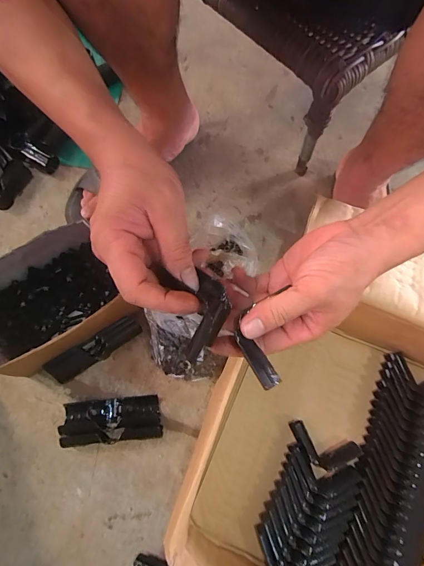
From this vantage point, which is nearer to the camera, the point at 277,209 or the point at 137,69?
the point at 137,69

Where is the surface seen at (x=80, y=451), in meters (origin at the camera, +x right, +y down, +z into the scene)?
(-0.182, 0.233, 0.459)

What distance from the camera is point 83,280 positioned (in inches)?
20.18

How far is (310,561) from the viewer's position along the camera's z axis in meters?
0.38

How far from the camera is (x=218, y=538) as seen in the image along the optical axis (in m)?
0.42

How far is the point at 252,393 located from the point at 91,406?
0.755 feet

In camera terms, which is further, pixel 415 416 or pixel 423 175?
pixel 415 416

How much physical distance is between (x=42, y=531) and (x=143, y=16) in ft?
1.99

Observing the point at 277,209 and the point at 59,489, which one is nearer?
the point at 59,489

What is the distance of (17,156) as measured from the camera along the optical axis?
0.57 meters

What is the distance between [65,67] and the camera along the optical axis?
26.8cm

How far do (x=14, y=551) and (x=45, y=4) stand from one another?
2.001 feet

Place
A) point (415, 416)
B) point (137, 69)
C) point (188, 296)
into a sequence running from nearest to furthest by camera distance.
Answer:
point (188, 296), point (137, 69), point (415, 416)

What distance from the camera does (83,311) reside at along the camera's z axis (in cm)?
51.2

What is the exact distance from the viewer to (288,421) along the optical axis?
45.6cm

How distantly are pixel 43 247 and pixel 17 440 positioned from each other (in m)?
0.27

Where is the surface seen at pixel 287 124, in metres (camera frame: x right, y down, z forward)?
(0.143, -0.297, 0.622)

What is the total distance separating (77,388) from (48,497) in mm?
141

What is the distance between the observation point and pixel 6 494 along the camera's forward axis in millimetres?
449

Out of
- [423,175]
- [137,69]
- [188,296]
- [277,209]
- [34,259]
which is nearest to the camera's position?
[188,296]

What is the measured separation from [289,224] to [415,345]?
25.5 cm

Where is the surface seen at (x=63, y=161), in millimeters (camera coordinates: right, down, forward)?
(-262, -214, 585)

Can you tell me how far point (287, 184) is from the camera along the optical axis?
576mm
